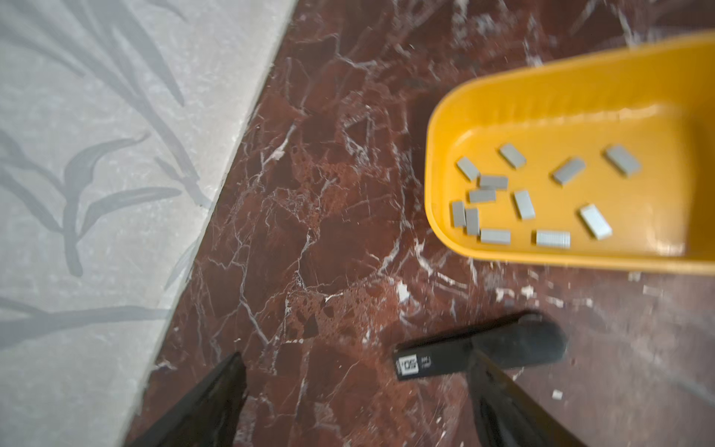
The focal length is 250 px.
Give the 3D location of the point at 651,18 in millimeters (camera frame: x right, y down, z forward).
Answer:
(303, -196, 258)

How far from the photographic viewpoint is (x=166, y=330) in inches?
17.18

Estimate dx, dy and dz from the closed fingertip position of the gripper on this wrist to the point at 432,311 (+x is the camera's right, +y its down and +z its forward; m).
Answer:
(0.084, 0.040, 0.181)

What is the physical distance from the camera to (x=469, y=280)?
10.54 inches

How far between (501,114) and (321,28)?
359 millimetres

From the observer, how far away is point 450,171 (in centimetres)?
29.7

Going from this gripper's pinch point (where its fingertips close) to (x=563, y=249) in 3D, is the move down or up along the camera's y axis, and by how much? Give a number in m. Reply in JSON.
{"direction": "up", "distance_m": 0.027}

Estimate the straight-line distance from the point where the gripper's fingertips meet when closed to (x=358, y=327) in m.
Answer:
0.221

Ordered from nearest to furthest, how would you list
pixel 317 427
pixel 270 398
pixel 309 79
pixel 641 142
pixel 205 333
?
pixel 641 142 → pixel 317 427 → pixel 270 398 → pixel 205 333 → pixel 309 79

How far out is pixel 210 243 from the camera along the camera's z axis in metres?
0.442

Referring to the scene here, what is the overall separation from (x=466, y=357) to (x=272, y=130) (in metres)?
0.425

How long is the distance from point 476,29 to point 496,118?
0.141m

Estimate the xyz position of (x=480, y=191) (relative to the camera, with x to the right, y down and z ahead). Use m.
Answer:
(0.136, -0.031, 0.275)

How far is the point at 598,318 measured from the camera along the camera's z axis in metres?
0.221

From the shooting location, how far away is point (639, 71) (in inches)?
8.26

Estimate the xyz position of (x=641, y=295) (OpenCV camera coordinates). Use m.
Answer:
(0.244, 0.059, 0.214)

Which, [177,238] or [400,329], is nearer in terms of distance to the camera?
[400,329]

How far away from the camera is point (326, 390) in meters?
0.303

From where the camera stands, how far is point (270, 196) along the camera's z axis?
410 millimetres

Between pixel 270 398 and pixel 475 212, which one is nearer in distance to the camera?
pixel 475 212

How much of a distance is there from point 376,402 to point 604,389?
8.10 inches

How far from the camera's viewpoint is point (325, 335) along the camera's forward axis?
1.046 feet

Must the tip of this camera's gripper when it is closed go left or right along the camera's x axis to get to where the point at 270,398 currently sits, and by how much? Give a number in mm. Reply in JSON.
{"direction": "left", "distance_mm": 112}

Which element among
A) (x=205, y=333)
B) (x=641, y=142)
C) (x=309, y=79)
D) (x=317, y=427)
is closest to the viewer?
(x=641, y=142)

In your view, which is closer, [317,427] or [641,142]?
[641,142]

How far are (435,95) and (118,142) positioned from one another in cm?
45.1

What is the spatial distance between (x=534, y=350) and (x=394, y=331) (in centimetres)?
13.1
